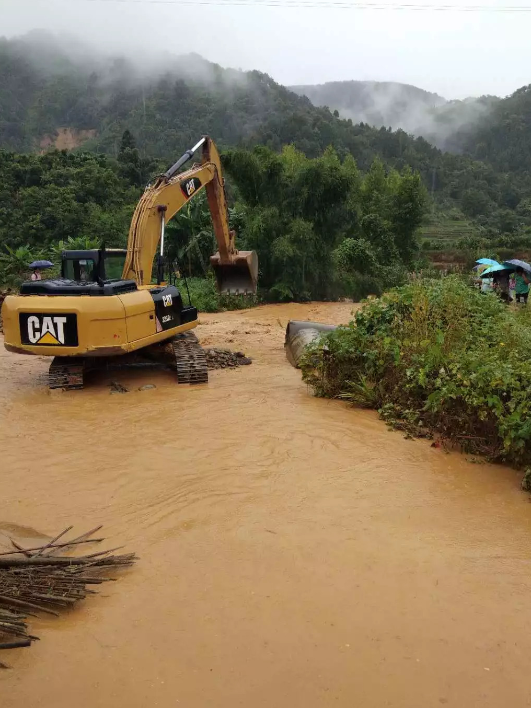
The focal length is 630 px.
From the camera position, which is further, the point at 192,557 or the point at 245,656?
the point at 192,557

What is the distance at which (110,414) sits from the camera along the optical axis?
721 cm

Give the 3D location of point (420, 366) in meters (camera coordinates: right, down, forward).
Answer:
(1.62, 0.12, 6.53)

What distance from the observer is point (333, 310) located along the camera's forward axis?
19.1 metres

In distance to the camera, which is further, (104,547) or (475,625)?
(104,547)

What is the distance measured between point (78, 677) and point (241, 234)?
20.4m

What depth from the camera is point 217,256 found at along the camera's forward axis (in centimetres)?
1342

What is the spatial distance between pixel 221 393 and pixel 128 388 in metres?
1.32

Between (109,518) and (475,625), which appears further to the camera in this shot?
(109,518)

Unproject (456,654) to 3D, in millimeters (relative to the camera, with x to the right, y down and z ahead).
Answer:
(950, 1494, 3122)

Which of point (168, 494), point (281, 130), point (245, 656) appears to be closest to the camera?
point (245, 656)

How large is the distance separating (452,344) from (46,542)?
455 centimetres

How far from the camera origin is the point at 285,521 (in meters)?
4.45

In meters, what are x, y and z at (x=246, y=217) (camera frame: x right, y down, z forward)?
(-0.65, -4.69, 21.40)

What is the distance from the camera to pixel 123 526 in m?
4.37

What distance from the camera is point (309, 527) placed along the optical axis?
436 cm

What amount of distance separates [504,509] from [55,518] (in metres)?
3.31

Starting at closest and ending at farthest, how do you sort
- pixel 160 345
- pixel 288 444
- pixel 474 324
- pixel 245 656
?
pixel 245 656 < pixel 288 444 < pixel 474 324 < pixel 160 345

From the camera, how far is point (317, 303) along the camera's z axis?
2129cm

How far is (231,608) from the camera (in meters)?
3.44

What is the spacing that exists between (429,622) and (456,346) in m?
3.89

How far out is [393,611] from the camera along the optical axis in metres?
3.45

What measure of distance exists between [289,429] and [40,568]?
11.0ft
